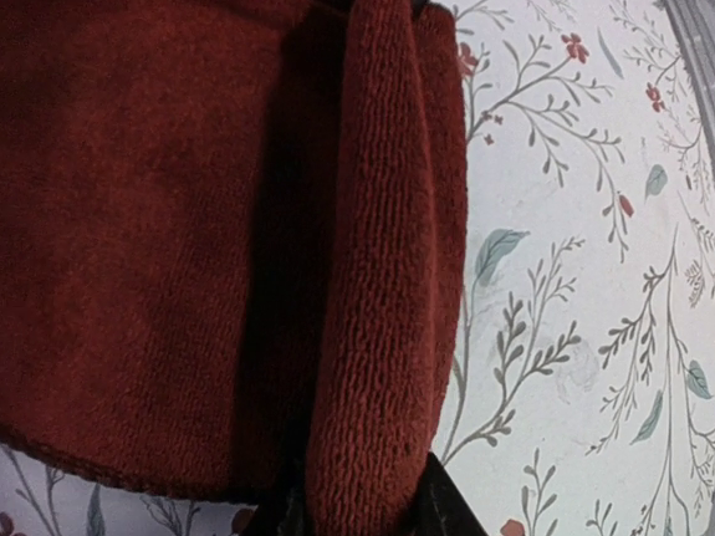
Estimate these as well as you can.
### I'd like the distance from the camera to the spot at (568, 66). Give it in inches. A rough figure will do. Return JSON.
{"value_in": 6}

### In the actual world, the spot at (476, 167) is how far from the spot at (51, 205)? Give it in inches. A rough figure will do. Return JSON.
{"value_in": 5}

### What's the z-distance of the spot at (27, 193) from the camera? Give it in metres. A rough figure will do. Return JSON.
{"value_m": 0.08}

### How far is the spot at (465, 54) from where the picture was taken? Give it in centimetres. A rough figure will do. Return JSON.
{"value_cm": 14}

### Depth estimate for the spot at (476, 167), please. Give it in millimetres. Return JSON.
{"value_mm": 130}

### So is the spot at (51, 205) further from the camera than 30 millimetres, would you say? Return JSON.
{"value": true}

